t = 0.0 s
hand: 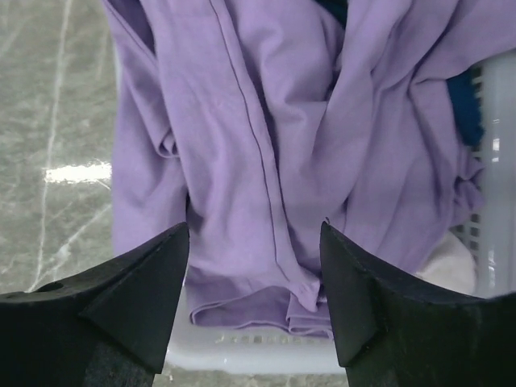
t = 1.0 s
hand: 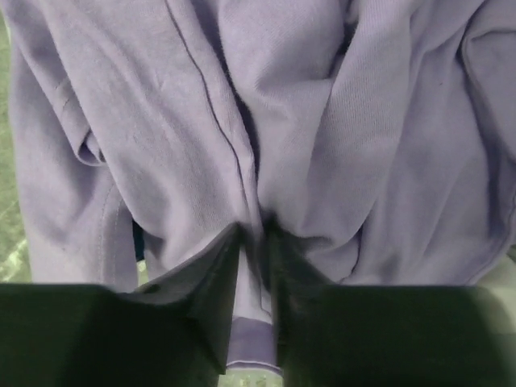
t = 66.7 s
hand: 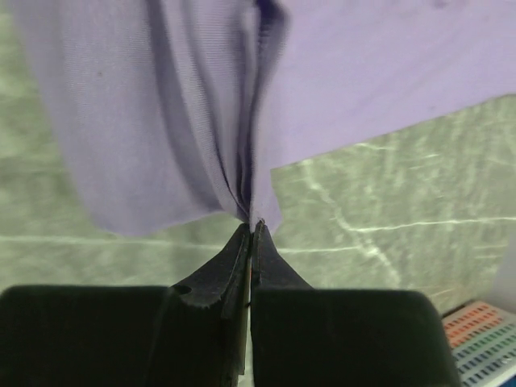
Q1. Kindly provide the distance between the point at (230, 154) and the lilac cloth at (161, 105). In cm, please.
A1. 4.5 cm

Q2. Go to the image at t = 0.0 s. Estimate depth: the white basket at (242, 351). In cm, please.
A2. 24.0 cm

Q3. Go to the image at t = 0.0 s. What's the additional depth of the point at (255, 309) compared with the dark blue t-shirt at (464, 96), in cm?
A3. 5.3 cm

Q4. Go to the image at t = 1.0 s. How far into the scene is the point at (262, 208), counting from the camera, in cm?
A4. 13.0 cm

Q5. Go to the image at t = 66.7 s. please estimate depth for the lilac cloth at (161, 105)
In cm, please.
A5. 16.6 cm

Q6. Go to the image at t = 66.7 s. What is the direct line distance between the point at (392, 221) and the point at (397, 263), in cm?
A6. 6.4 cm

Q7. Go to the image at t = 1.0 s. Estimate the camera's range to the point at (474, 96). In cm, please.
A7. 14.0 cm

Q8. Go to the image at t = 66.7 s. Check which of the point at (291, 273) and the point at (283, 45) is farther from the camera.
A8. the point at (283, 45)

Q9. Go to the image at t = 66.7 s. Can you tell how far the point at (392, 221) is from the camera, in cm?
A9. 30.7 cm

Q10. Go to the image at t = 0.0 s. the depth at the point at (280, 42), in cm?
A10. 16.6 cm

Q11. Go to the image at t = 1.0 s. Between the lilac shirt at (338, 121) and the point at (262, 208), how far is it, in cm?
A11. 4.5 cm

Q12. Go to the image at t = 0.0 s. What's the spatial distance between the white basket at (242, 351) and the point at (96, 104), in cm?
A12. 28.2 cm

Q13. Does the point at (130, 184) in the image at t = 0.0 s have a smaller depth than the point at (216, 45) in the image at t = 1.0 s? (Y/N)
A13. N

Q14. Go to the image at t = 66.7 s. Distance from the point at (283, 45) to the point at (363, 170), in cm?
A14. 12.5 cm

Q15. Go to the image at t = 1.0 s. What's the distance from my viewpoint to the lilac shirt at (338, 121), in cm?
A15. 11.2 cm

